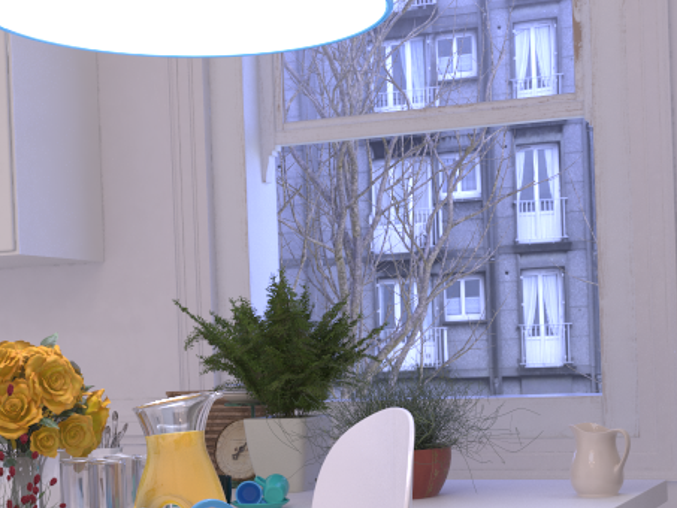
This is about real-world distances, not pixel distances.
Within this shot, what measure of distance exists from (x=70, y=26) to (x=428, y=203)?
5.19 metres

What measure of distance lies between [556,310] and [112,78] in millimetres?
3427

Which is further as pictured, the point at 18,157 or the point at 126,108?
the point at 126,108

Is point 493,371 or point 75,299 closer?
point 75,299

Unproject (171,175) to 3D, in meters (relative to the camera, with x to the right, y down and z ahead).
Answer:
(-0.48, -0.22, 3.90)

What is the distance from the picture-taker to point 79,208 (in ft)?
12.9

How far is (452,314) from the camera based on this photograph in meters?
7.08

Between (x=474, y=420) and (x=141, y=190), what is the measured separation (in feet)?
3.97

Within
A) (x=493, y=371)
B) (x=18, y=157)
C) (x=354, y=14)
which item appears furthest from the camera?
(x=493, y=371)

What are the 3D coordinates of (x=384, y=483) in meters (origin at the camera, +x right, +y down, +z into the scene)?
(0.08, 0.39, 2.24)

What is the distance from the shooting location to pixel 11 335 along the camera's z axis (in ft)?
13.6

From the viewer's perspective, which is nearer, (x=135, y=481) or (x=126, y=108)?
(x=135, y=481)

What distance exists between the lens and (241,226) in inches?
152

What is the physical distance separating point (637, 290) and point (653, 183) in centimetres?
27

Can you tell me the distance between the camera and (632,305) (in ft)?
11.0

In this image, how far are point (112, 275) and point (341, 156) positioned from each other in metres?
1.48

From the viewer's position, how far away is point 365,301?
730cm

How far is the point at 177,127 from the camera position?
391cm

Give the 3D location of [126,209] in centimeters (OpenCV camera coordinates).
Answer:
(-62, -12, 398)

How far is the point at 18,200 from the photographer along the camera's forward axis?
367 centimetres

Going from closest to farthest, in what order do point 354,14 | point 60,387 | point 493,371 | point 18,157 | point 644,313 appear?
1. point 60,387
2. point 354,14
3. point 644,313
4. point 18,157
5. point 493,371

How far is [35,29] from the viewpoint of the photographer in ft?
6.58

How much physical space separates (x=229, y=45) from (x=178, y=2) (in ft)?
0.33
